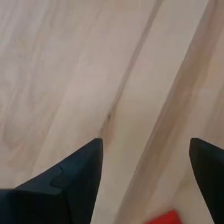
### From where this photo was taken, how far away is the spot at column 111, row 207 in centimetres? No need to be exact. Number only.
20

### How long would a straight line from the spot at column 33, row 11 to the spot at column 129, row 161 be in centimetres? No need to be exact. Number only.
17

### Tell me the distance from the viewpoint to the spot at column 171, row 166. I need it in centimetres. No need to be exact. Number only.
20

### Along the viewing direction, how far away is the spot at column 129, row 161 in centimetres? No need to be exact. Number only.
20

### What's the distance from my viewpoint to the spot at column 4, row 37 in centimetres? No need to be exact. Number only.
20

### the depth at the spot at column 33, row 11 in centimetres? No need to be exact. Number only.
20

